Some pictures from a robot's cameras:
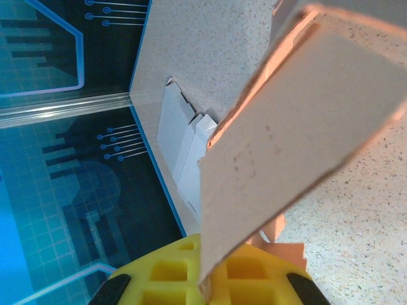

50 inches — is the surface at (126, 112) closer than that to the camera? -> yep
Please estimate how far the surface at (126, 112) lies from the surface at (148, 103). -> about 8.3 inches
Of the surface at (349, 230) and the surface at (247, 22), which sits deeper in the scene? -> the surface at (247, 22)
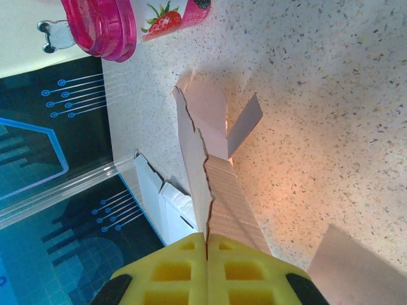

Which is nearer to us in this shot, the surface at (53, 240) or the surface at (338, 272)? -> the surface at (338, 272)
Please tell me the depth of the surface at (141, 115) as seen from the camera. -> about 19.6 inches
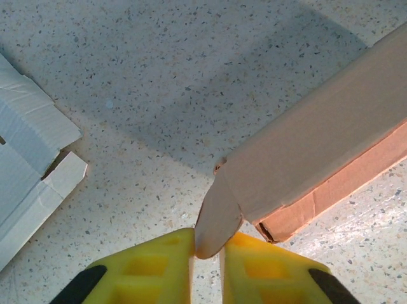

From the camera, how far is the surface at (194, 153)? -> about 8.3 inches
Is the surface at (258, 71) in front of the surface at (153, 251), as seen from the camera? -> nope
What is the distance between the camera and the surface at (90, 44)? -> about 8.9 inches
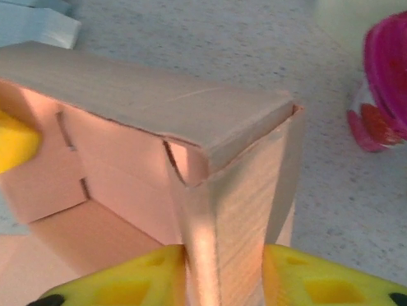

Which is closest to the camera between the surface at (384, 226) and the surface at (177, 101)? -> the surface at (177, 101)
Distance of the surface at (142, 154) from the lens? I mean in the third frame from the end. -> about 23.3 inches
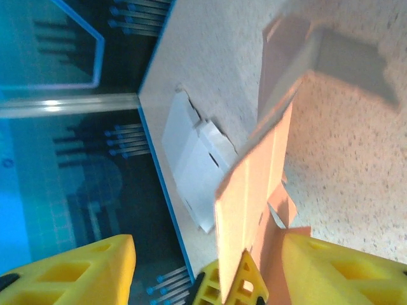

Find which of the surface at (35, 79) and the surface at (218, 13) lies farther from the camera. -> the surface at (35, 79)
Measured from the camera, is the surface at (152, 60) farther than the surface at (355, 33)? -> yep
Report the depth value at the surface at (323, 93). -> about 12.5 inches
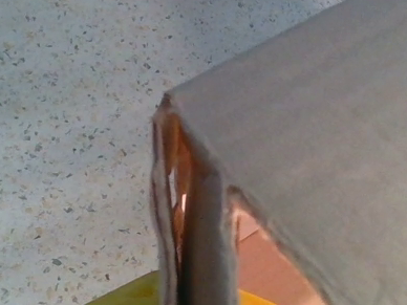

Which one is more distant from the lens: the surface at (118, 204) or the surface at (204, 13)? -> the surface at (204, 13)
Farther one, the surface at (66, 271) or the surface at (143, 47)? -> the surface at (143, 47)
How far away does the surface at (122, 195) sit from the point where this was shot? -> about 9.0 inches
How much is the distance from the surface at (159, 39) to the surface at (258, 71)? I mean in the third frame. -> about 3.6 inches
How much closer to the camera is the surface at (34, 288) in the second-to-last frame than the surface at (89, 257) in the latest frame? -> 6.0 inches
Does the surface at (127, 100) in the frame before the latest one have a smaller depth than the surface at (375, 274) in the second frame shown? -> nope
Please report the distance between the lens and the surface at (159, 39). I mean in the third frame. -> about 8.6 inches
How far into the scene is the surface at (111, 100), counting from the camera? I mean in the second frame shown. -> about 24.1 inches
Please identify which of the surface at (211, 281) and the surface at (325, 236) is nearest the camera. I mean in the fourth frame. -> the surface at (211, 281)
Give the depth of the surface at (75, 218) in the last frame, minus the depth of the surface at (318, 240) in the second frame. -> -1.6 inches
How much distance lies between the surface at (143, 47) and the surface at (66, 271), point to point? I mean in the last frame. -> about 5.4 inches
